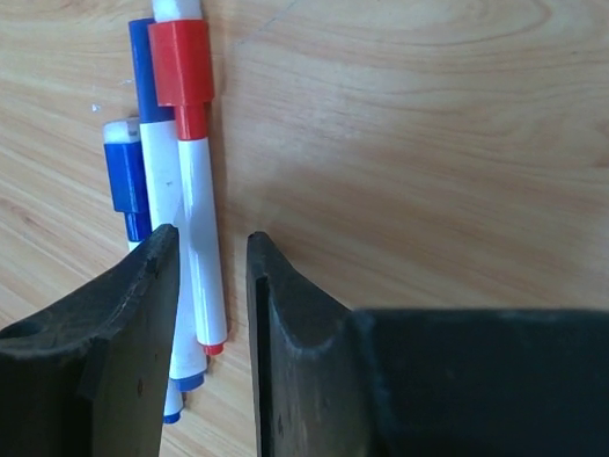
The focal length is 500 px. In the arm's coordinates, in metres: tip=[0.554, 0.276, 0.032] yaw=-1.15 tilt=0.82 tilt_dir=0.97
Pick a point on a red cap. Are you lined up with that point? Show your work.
Red cap: at (180, 36)
Going straight down, the gripper lands at: (215, 234)
Gap right in the picture ≈ -0.005 m
Gap up in the picture ≈ 0.058 m
Picture right, in the arm's axes = (cos(yaw), sin(yaw)) = (cos(-1.15), sin(-1.15)) = (0.408, -0.913)
Picture up, in the arm's axes = (-sin(yaw), cos(yaw)) = (0.913, 0.408)
Move = gap right · picture right + gap up · picture up = -0.005 · (0.408, -0.913) + 0.058 · (0.913, 0.408) = (0.051, 0.028) m
Target = tip + move = (0.554, 0.276) + (0.051, 0.028) = (0.605, 0.304) m
Length of the move = √(0.051² + 0.028²) = 0.058 m
Lined up (within 0.02 m)? 0.058 ≥ 0.02, so no
